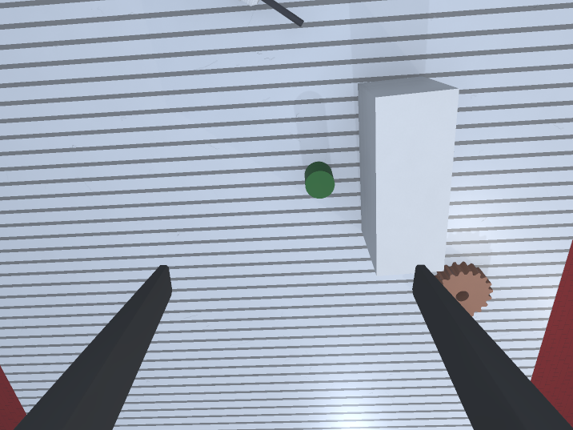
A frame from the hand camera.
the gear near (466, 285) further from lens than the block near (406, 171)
yes
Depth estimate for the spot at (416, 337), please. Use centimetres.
I'd estimate 37.0cm.
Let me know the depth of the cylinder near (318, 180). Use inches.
Roughly 11.0in.
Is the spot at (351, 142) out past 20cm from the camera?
yes
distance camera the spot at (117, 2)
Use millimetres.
Its depth is about 252mm.
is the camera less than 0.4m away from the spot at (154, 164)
yes
